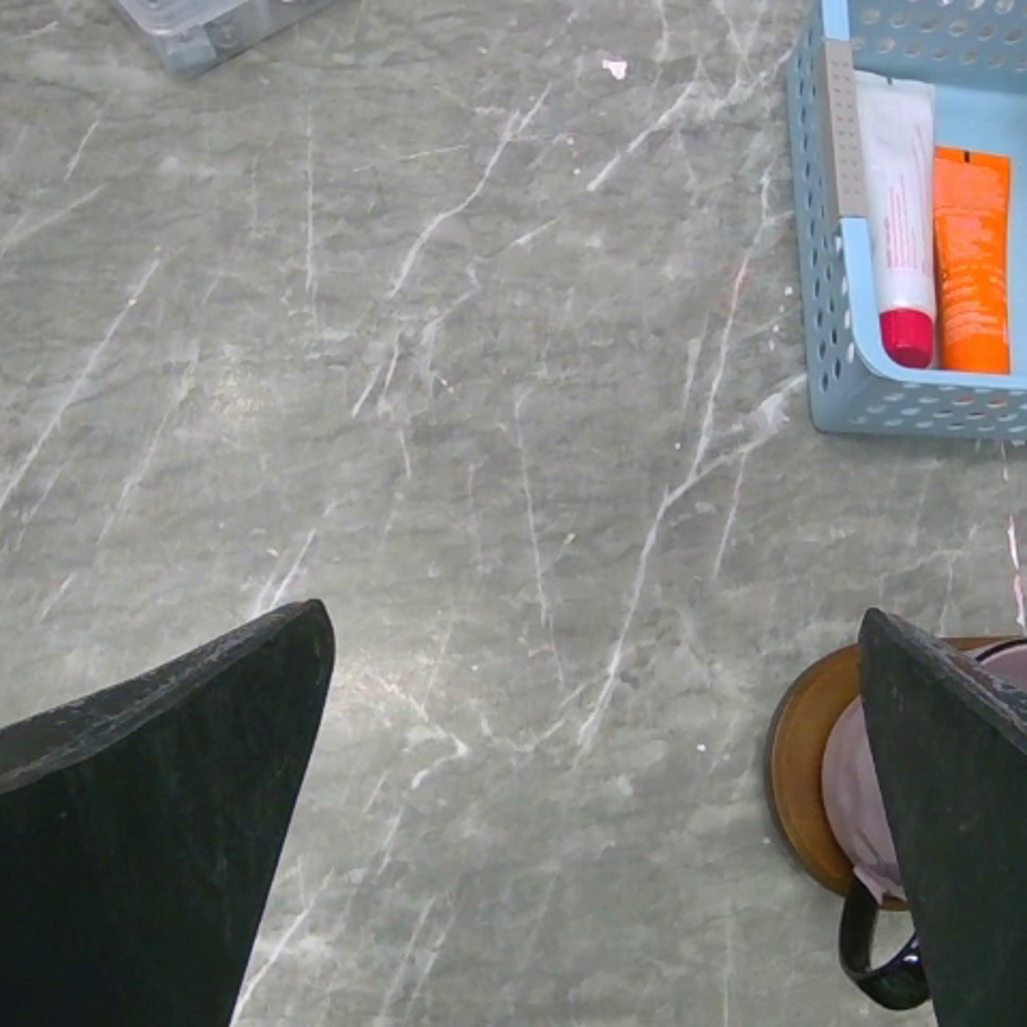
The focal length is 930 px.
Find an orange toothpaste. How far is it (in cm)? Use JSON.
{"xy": [968, 172], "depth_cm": 44.8}
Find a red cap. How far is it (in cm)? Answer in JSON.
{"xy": [906, 322], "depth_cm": 40.0}
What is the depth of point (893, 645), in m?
0.130
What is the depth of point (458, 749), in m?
0.351
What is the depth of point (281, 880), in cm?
32.9
